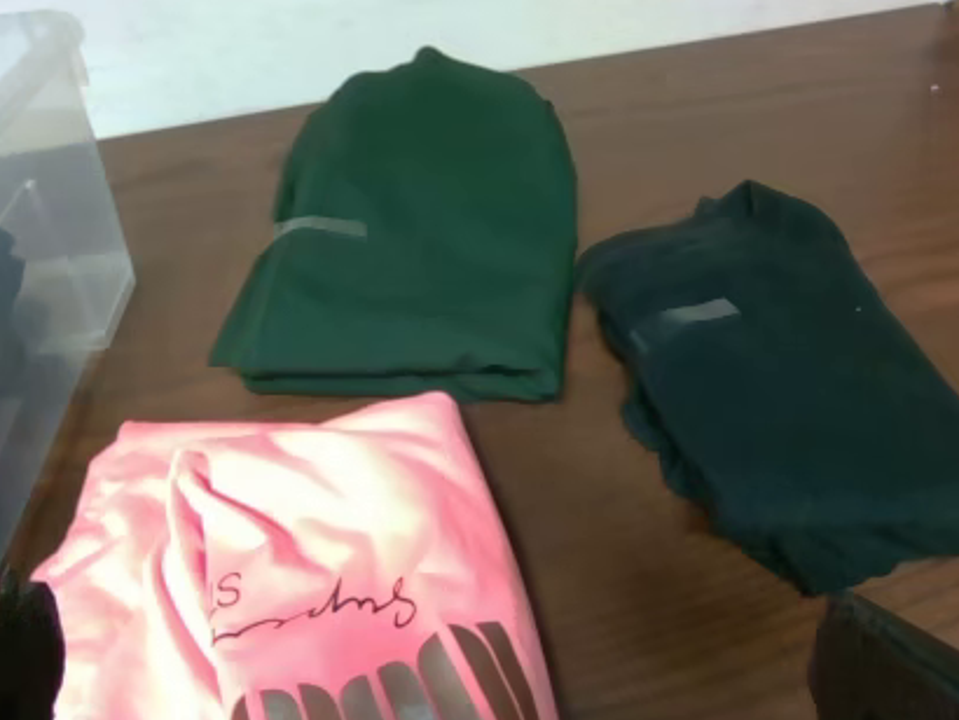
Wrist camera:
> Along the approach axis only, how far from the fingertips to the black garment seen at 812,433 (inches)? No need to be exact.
6 in.
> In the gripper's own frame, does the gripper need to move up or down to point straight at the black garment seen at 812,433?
Shift down.
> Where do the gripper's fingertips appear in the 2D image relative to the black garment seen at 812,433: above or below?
The gripper's fingertips appear below the black garment seen at 812,433 in the 2D image.
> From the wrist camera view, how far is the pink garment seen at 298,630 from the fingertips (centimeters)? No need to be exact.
approx 12 cm
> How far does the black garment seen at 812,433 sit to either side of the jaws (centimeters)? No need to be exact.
From here, 12 cm to the right.
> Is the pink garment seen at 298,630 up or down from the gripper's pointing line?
You'd move down.
